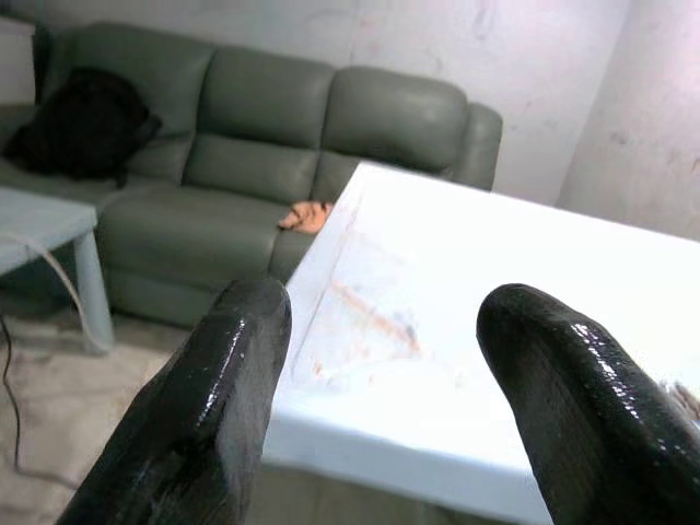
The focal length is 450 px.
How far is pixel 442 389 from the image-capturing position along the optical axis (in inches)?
12.52

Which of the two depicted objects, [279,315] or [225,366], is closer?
[225,366]

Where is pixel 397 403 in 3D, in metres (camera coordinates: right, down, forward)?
(0.028, 0.094, 0.295)

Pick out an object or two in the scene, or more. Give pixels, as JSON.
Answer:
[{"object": "black bag", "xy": [81, 121]}]

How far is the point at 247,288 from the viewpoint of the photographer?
9.2cm

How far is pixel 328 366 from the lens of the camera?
316mm

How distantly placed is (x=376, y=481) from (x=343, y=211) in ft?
1.455

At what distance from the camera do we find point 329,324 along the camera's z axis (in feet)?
1.203

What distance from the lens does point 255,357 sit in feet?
0.241

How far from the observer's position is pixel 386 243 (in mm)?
574

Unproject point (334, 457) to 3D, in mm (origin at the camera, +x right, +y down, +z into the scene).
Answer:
(-13, 120, 271)

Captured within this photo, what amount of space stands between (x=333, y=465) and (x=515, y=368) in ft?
0.710

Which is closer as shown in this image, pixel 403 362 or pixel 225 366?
pixel 225 366

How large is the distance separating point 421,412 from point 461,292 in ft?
0.683

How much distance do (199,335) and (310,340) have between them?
0.271m

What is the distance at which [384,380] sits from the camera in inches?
12.43

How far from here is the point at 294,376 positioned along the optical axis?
0.299 metres

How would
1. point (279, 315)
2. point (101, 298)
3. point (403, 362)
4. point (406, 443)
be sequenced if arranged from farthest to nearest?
point (101, 298)
point (403, 362)
point (406, 443)
point (279, 315)
